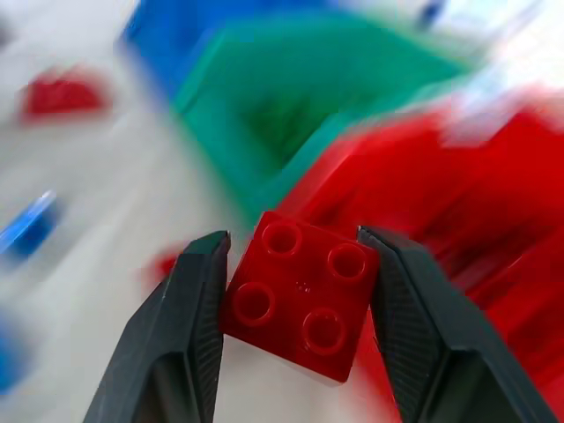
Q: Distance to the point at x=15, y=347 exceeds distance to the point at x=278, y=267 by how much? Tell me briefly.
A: Around 7.4cm, I think.
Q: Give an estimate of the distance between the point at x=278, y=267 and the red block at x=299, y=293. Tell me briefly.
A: approx 0.8cm
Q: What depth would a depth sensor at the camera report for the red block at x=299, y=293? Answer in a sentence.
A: It's 8.0cm away.
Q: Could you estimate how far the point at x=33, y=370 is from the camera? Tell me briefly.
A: 15.1cm, roughly.
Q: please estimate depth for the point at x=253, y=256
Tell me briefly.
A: Looks like 8.4cm.
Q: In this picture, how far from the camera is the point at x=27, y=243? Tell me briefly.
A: Estimated at 17.9cm.
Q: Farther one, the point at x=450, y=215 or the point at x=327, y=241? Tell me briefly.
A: The point at x=450, y=215, I'd say.
